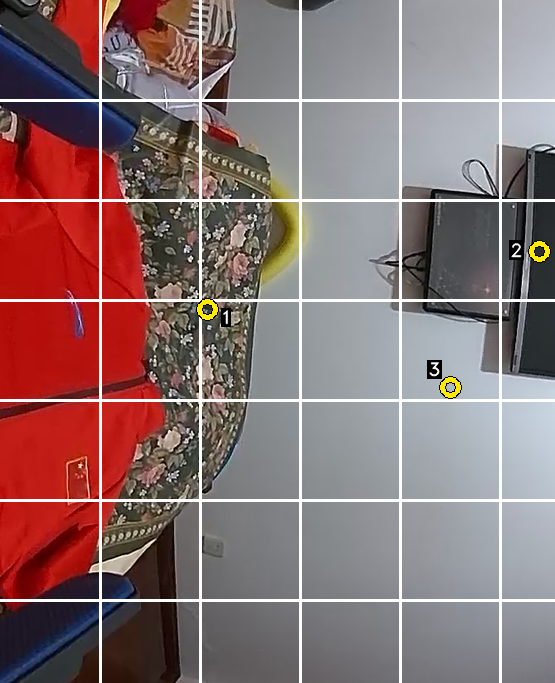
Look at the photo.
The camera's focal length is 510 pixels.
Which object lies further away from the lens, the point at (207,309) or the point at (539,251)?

point at (539,251)

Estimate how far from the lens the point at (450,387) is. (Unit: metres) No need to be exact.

1.7

